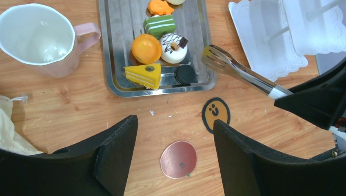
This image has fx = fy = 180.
(1) Along the direction of approach, how far does the red coaster at (x=178, y=159) lie ahead of the tips?
A: 67mm
B: 109mm
Solution: A: 67mm
(2) By how much, and which way, is the mug at (x=36, y=36) off to the side of the gripper?
A: right 225mm
B: left 225mm
Solution: B: left 225mm
(3) From the jaws, how far left or right is the red coaster at (x=178, y=159)?
Solution: Right 5mm
